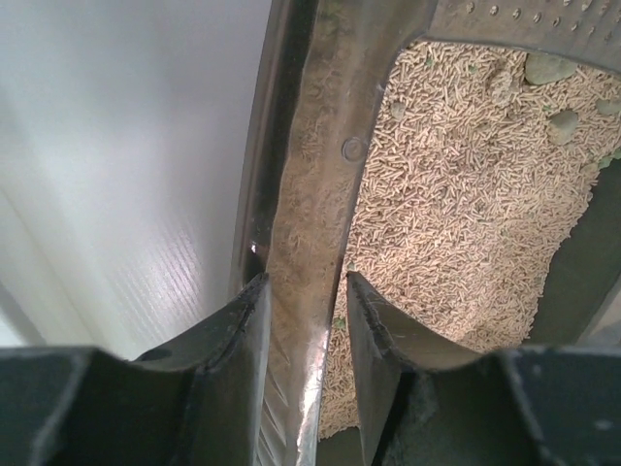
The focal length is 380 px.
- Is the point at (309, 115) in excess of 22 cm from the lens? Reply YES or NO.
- NO.
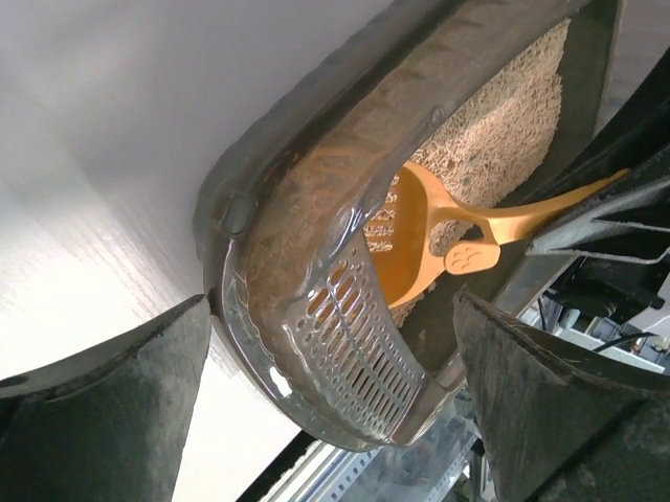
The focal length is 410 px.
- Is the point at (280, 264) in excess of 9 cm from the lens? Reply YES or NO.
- YES.
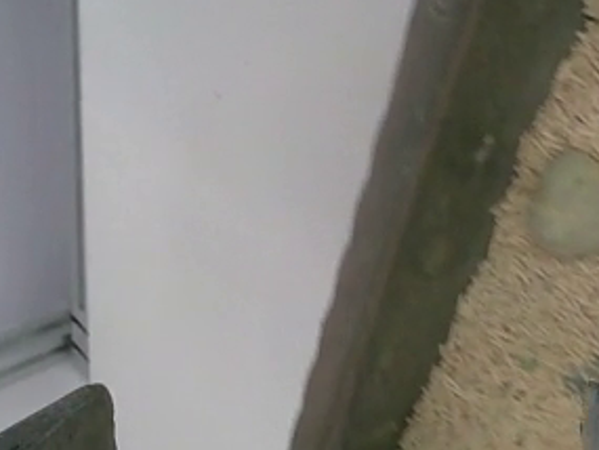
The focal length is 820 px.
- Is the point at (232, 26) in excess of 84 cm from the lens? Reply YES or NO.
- NO.
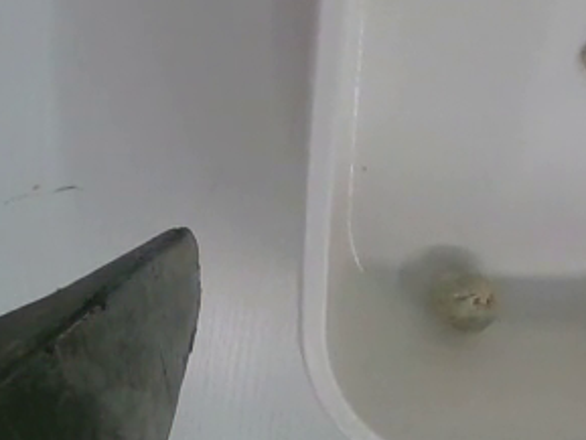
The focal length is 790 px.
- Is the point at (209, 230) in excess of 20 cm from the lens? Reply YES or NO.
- YES.
